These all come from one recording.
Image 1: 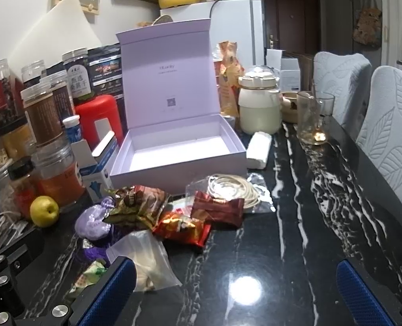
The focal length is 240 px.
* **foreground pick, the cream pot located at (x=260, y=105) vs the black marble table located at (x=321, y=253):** black marble table
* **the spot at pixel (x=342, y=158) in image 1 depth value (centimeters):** 43.4
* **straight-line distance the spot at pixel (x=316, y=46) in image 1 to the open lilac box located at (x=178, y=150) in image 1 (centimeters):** 384.8
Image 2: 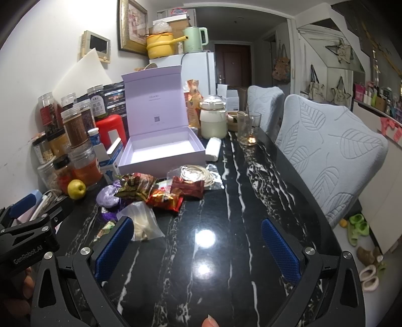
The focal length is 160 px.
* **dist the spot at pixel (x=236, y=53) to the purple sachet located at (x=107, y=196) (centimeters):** 414.1
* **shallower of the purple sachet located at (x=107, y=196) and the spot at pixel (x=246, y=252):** spot at pixel (x=246, y=252)
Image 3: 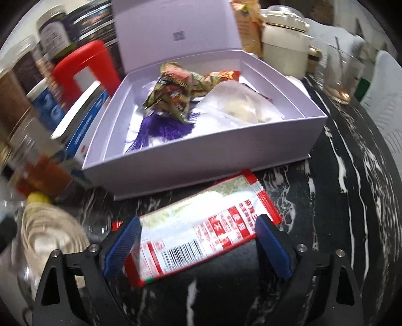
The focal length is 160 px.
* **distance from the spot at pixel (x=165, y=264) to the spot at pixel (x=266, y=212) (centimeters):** 9.3
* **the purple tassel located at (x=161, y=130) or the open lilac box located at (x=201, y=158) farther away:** purple tassel
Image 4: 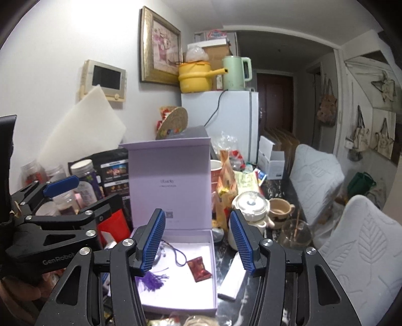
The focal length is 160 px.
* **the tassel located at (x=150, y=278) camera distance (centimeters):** 29.4
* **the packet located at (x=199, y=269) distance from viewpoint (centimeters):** 32.2
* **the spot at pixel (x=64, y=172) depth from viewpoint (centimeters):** 30.0
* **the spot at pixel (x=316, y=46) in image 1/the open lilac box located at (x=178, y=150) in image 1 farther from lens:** spot at pixel (x=316, y=46) in image 1
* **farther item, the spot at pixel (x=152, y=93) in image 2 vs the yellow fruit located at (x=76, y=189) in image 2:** spot at pixel (x=152, y=93) in image 2
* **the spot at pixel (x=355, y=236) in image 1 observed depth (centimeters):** 25.4
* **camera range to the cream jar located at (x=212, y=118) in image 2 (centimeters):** 50.8
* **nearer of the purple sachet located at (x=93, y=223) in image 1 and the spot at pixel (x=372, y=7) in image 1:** purple sachet located at (x=93, y=223) in image 1
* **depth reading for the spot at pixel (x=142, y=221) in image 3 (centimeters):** 13.0
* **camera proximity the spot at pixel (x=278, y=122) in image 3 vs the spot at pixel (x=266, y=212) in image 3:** spot at pixel (x=278, y=122) in image 3
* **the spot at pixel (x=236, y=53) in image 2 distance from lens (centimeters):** 293.1
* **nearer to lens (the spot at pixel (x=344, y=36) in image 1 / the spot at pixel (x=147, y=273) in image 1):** spot at pixel (x=147, y=273) in image 1
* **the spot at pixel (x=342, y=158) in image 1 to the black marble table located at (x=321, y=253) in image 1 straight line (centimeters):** 26.5
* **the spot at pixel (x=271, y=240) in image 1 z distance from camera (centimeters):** 27.8
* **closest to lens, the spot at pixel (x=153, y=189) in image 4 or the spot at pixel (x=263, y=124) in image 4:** spot at pixel (x=153, y=189) in image 4
